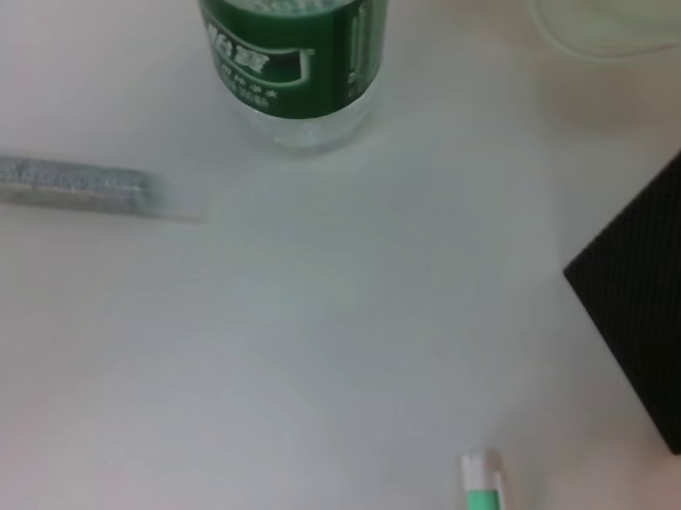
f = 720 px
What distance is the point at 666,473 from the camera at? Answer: Depth: 235 millimetres.
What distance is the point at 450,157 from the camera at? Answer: Depth: 270 millimetres.
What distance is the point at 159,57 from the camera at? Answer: Depth: 282 millimetres.
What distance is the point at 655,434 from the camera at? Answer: Depth: 238 millimetres.
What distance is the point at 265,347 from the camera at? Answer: Depth: 245 millimetres.
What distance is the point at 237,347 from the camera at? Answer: Depth: 245 millimetres.
